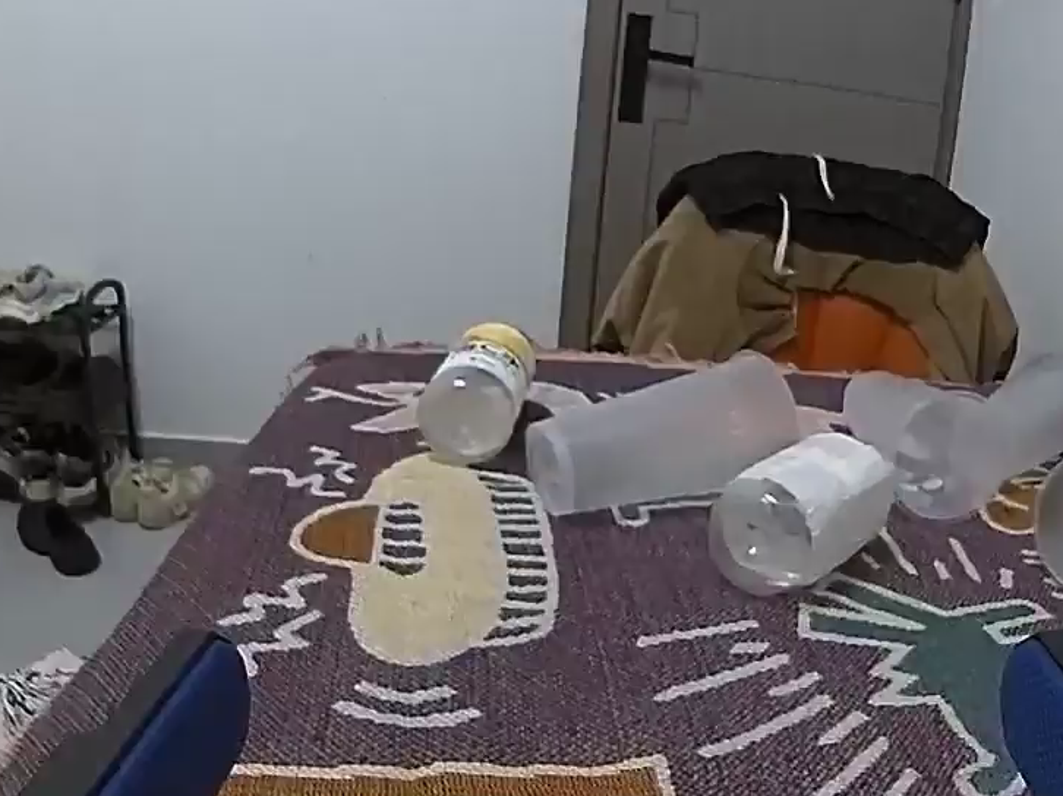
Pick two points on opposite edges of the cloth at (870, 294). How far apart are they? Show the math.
True span ≈ 59.5 cm
Opposite edges: (624, 272), (1009, 307)
Apparent span = √((1009 - 624)² + (307 - 272)²) = 387 px
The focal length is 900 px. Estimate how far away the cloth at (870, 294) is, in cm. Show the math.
Depth = focal length × true span / apparent span = 900 × 59.5 / 387 = 138.4 cm
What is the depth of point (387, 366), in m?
0.745
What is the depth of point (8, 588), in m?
1.470
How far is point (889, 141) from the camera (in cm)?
203.1
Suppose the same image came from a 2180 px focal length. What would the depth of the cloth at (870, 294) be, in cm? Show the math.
Depth = focal length × true span / apparent span = 2180 × 59.5 / 387 = 335.2 cm
